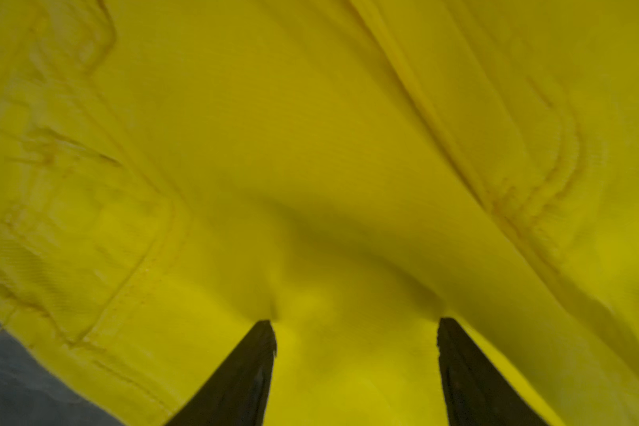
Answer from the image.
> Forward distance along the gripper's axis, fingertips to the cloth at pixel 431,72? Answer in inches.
approx. 0.9 in
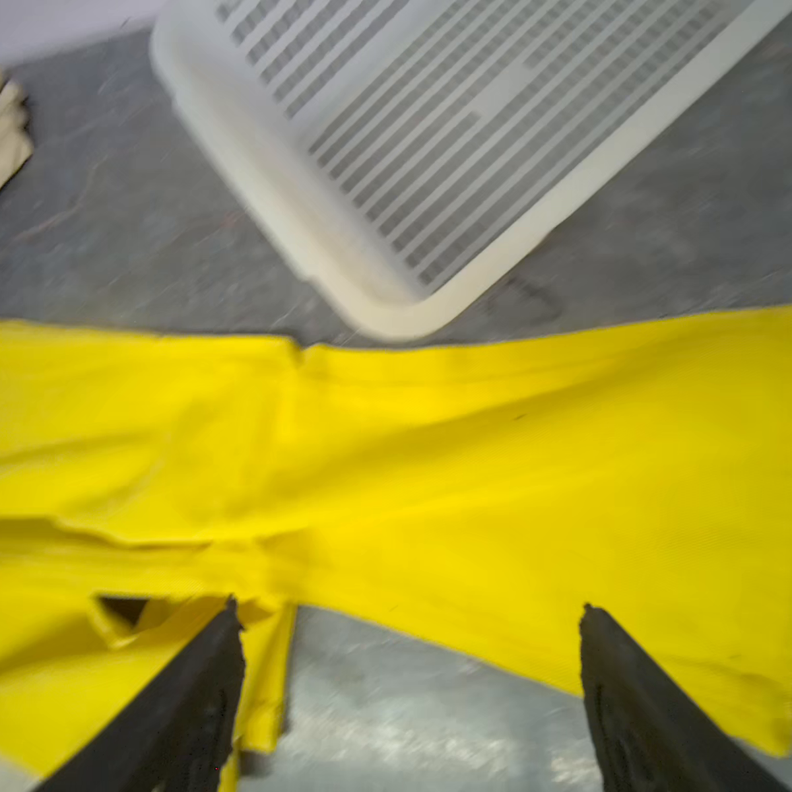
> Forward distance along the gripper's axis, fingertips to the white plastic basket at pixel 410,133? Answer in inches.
approx. 12.1 in
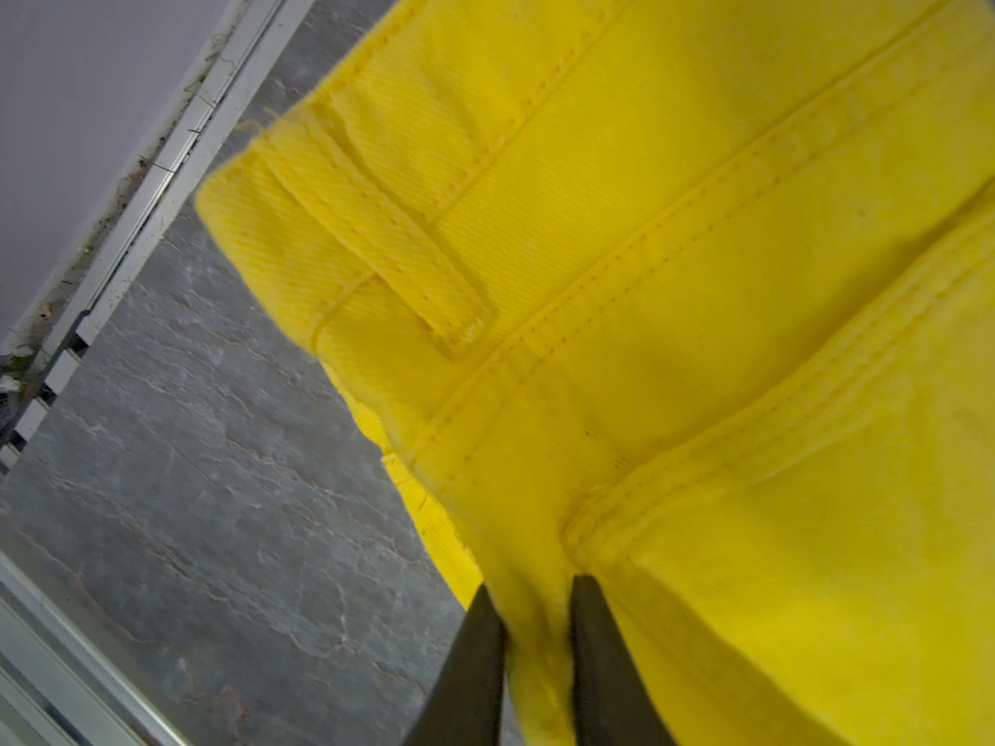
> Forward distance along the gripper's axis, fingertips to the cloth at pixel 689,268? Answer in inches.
approx. 1.5 in
